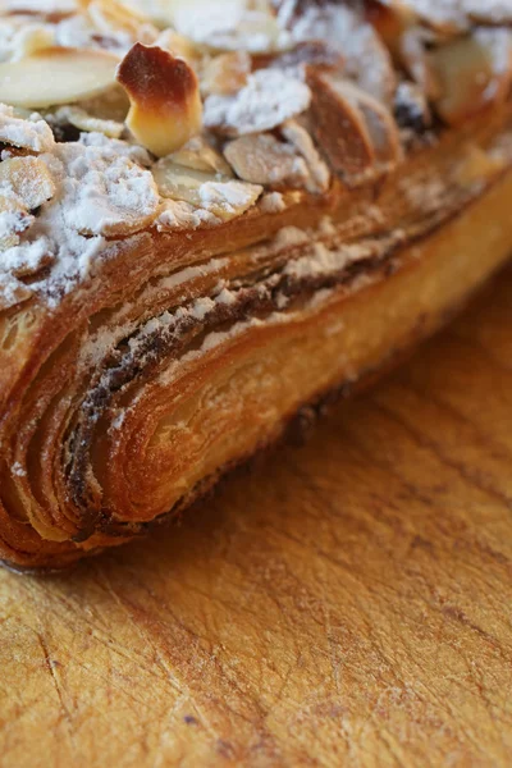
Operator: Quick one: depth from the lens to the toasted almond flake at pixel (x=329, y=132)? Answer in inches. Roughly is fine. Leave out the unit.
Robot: 5
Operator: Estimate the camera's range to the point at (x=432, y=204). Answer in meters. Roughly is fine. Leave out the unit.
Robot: 0.14
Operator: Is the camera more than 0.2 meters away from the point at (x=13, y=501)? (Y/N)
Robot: N.
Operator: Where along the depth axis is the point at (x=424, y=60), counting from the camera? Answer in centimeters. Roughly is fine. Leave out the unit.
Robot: 14
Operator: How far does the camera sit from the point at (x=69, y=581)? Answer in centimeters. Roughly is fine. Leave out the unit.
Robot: 12
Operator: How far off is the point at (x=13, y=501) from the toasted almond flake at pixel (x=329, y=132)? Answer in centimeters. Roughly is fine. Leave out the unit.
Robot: 5
